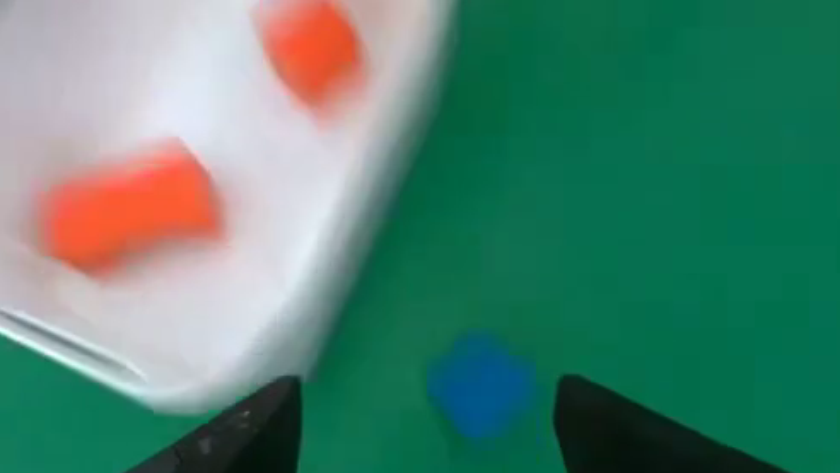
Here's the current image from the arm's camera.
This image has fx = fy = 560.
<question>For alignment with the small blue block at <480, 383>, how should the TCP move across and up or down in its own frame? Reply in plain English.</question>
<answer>You'd move 3.1cm to the right and 4.6cm down.</answer>
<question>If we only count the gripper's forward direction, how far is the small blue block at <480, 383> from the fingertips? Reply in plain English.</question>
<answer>The small blue block at <480, 383> is 10.1cm ahead.</answer>
